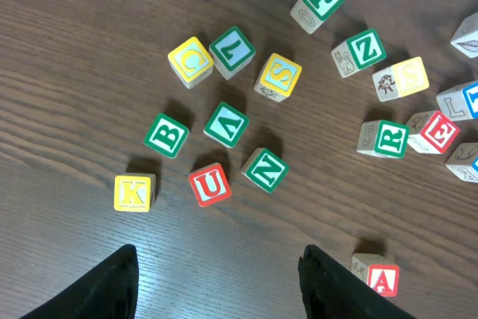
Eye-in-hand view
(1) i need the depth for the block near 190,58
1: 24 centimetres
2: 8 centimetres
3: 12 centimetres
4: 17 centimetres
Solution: 1
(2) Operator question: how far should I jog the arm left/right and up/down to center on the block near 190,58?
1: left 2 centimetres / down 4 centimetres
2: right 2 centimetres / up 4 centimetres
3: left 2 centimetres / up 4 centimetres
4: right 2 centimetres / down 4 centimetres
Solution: 3
